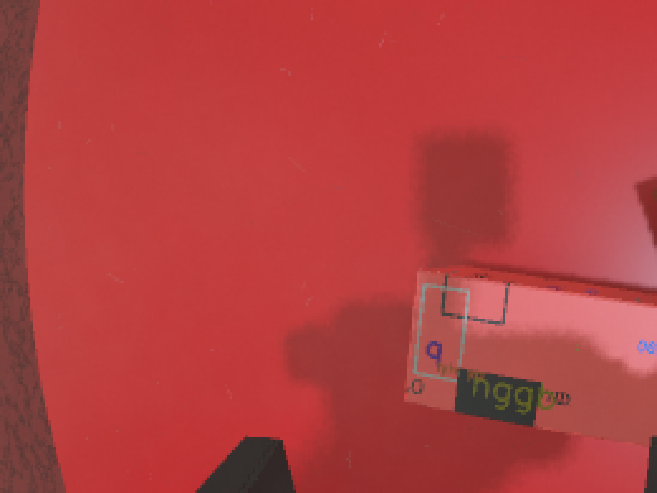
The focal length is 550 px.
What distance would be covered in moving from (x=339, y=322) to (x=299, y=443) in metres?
0.065

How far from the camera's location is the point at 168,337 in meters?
0.296

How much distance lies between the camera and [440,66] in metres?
0.220

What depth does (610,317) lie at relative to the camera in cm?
13.9

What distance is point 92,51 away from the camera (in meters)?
0.342

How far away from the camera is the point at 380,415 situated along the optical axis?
0.232 meters

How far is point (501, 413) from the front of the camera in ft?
0.506

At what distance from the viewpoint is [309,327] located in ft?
0.819

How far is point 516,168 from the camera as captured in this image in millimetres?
204

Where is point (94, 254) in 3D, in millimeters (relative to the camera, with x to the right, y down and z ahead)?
(-149, 1, 330)

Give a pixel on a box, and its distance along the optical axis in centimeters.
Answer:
(554, 352), 14.7 centimeters

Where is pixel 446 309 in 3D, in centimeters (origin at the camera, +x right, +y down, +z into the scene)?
(3.6, 1.9, 16.3)
